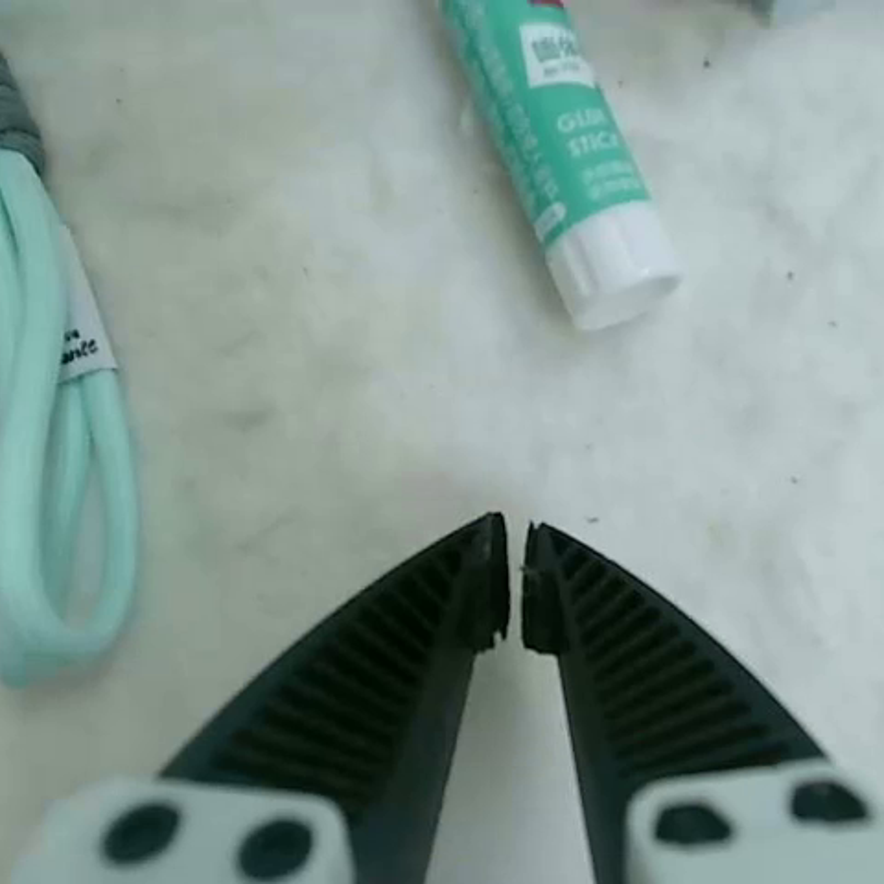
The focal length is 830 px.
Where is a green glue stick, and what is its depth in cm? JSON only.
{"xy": [558, 150], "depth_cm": 14.9}
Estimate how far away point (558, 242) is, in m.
0.150
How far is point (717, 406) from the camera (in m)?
0.160
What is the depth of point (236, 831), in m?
0.071
